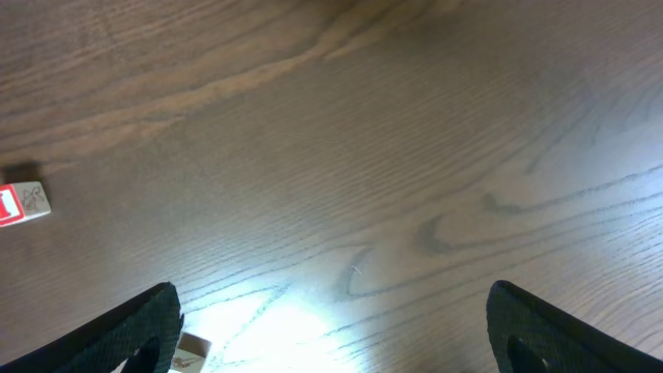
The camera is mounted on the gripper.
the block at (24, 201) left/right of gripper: Left
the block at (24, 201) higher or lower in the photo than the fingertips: Higher
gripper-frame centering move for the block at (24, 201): Left by 9.8 in / down by 2.1 in
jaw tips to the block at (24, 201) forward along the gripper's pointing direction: 6.6 in
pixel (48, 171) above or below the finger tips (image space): Above
